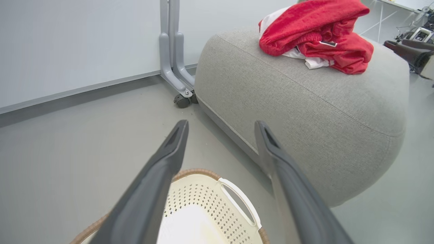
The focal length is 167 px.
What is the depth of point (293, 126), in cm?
35.7
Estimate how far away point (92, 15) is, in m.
0.46
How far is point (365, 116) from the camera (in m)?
0.30
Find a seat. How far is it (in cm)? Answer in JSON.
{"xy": [305, 101], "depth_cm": 33.9}
